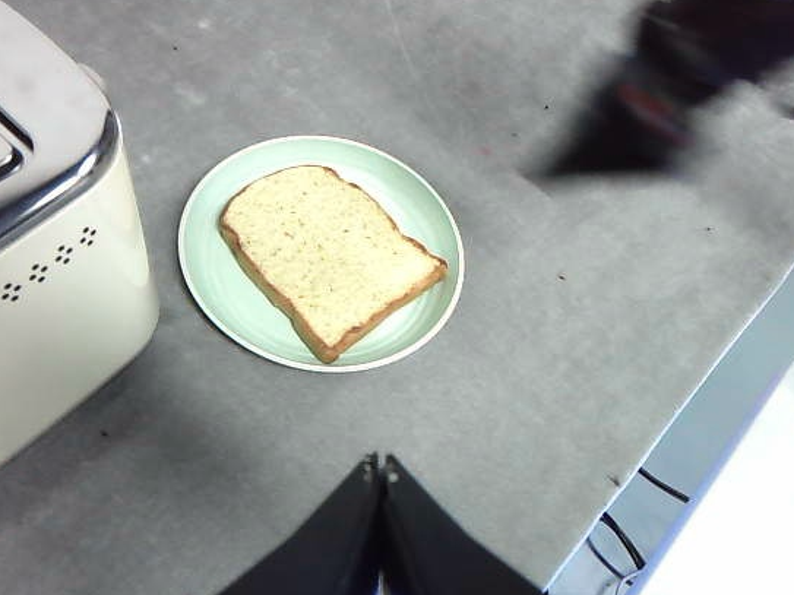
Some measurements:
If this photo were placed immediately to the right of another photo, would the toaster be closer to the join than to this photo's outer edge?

yes

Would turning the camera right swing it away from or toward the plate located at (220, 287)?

away from

